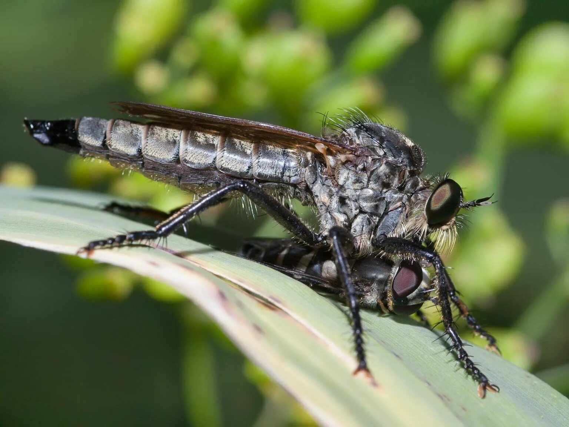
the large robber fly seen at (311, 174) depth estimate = 1.7in
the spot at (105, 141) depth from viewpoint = 1.6in
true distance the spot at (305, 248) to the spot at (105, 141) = 0.4in
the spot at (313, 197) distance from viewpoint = 1.7in
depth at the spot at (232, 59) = 1.8in
